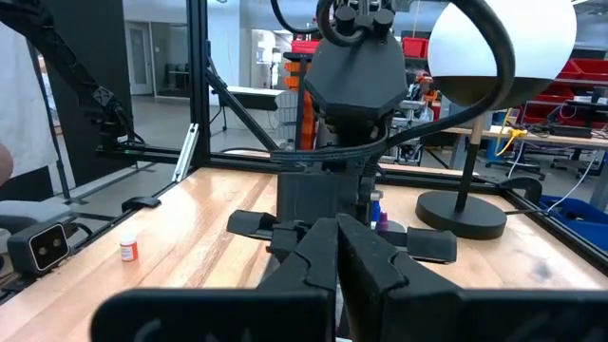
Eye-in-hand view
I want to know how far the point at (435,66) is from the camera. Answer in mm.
501 millimeters
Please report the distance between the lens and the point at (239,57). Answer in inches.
191.2 inches
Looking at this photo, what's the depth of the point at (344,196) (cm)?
19.9 centimeters
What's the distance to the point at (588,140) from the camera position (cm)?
214.7 centimeters
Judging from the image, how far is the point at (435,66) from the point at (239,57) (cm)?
481.8 centimeters
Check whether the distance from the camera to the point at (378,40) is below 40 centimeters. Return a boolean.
True
